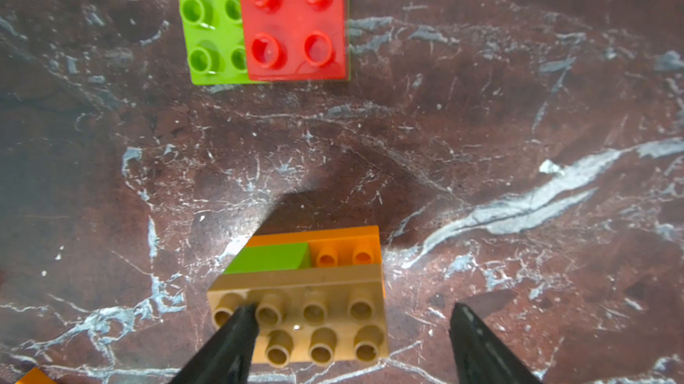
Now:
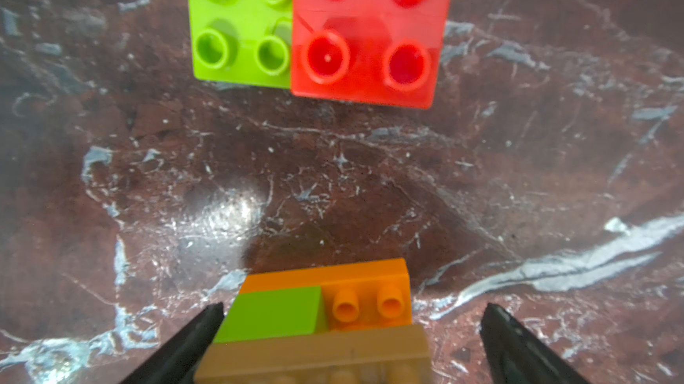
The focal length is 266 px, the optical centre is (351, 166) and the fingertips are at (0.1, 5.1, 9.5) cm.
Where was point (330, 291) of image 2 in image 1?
[315, 247]
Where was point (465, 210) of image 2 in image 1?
[414, 167]
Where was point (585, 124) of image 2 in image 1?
[500, 82]
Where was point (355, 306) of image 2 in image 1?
[334, 258]
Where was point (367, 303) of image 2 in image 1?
[344, 256]
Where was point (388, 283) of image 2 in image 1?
[362, 241]
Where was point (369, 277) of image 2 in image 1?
[346, 237]
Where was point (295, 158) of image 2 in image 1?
[273, 139]
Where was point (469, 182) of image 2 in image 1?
[412, 142]
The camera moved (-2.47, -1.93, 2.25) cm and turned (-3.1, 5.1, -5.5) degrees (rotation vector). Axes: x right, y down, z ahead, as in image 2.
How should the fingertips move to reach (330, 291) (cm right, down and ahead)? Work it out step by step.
Match in image 1: (315, 247)
Lens distortion: small
Without the rotation = (315, 247) rotated by (3.1, -5.1, 5.5) degrees = (284, 228)
Shift in y = 228 - 291 = -63 px
Pixels from centre = 228 - 166 = 62 px
Depth = (focal length × move down - pixels from centre × move ahead) / shift = (266 × (-1.93) - 62 × 2.25) / (-63) = (-513.38 - 139.5) / (-63) = -652.88 / (-63) = 10.4 cm
Right of the camera ≈ -0.8 cm
Down from the camera ≈ 4.6 cm
From the fingertips = (right, down, depth) - fingertips = (-0.8, 4.6, 10.4) - (0.1, 5.1, 9.5) = (-0.9, -0.5, 0.9) cm
If I closed now, would that point be between the fingertips? maybe
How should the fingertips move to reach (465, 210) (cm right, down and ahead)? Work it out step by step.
Match in image 1: (414, 167)
Lens distortion: small
Without the rotation = (414, 167) rotated by (3.1, -5.1, 5.5) degrees = (390, 158)
Shift in x = 390 - 465 = -75 px
Pixels from centre = 390 - 351 = 39 px
Depth = (focal length × move right - pixels from centre × move ahead) / shift = (266 × (-2.47) - 39 × 2.25) / (-75) = (-657.02 - 87.75) / (-75) = -744.77 / (-75) = 9.9 cm
Right of the camera = (x - centre x) × depth / focal length = (465 - 351) × 9.9 / 266 = 4.2 cm
Down from the camera = (y - centre y) × depth / focal length = (210 - 166) × 9.9 / 266 = 1.6 cm
From the fingertips = (right, down, depth) - fingertips = (4.2, 1.6, 9.9) - (0.1, 5.1, 9.5) = (4.1, -3.5, 0.4) cm
If I closed now, would that point be between the fingertips? no
